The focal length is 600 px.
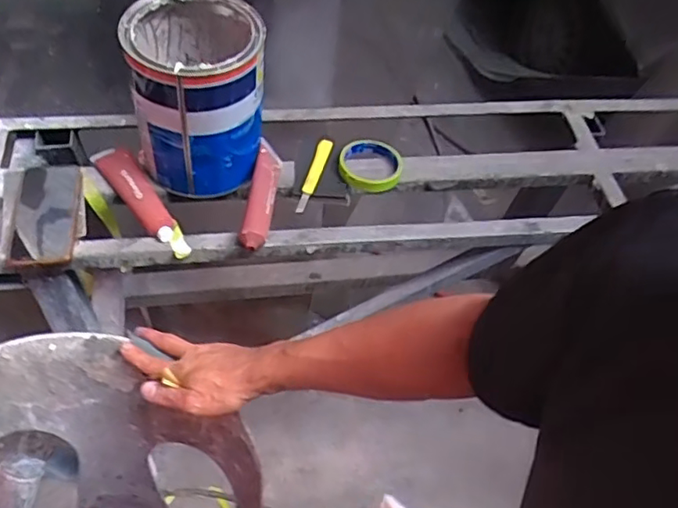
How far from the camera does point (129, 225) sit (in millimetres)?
830

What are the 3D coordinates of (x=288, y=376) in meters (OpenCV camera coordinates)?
(-0.046, 0.111, 0.546)

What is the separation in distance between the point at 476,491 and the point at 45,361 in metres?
1.099

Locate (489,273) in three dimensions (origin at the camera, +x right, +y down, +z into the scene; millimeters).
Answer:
(221, 29, 905)

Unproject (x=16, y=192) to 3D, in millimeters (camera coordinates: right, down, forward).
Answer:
(-427, -81, 768)

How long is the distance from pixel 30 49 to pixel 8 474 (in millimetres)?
970

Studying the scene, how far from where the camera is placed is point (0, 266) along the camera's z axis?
71.0 cm

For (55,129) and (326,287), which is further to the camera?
(326,287)

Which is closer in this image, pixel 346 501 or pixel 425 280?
pixel 425 280

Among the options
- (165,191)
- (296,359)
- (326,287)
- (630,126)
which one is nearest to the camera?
(296,359)

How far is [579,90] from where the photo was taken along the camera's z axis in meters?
1.917

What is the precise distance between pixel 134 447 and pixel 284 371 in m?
0.309

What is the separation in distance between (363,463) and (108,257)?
0.955m

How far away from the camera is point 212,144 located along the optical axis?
741 mm

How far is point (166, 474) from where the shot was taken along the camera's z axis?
1.300 m

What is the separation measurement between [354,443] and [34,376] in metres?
0.977

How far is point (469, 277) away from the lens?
0.904 metres

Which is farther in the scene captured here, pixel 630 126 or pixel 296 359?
pixel 630 126

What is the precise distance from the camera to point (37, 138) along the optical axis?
2.771 feet

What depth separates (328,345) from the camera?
1.749 ft

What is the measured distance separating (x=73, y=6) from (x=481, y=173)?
1121 millimetres

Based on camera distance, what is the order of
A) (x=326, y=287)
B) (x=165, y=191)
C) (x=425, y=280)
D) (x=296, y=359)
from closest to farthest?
1. (x=296, y=359)
2. (x=165, y=191)
3. (x=425, y=280)
4. (x=326, y=287)

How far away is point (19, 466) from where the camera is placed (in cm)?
117.3
